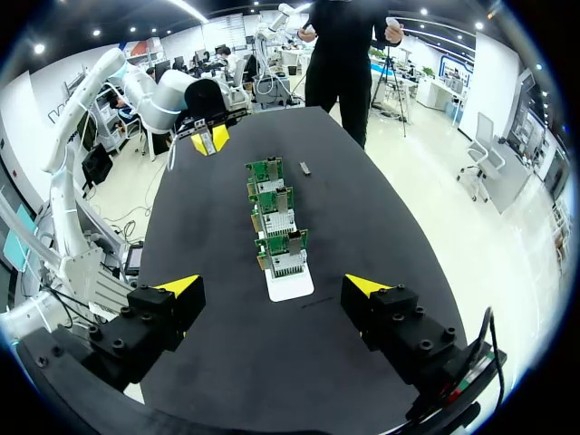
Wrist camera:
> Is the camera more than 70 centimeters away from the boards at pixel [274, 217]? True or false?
false
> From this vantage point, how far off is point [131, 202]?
The distance between the camera and point [131, 202] comes out to 164.7 centimeters.
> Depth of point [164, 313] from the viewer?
Relative to the camera, point [164, 313] sits at a depth of 5.9 centimeters.
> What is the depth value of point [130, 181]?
The depth at point [130, 181] is 188.6 centimeters.
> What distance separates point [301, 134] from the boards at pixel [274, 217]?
The distance separating point [301, 134] and the boards at pixel [274, 217] is roughly 43.9 centimeters.
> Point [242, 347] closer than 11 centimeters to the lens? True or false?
false
